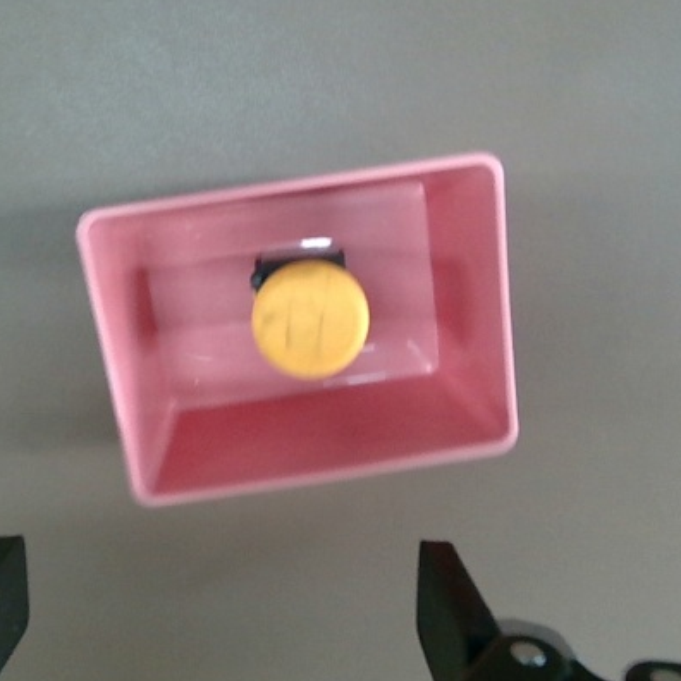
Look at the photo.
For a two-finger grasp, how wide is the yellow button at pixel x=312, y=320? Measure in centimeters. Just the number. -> 3.8
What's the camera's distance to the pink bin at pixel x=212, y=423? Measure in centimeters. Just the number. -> 29.2
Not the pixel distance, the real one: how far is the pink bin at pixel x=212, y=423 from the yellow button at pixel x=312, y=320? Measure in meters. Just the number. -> 0.095
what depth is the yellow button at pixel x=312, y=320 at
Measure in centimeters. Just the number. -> 21.9
